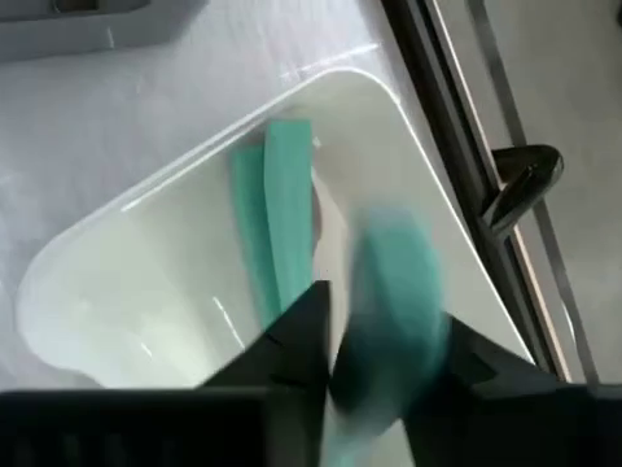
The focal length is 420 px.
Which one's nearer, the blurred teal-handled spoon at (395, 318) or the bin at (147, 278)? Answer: blurred teal-handled spoon
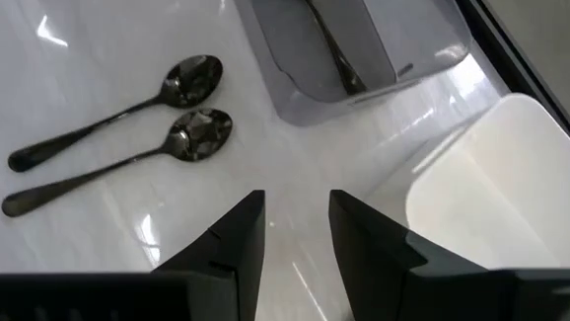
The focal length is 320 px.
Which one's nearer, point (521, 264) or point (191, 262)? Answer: point (191, 262)
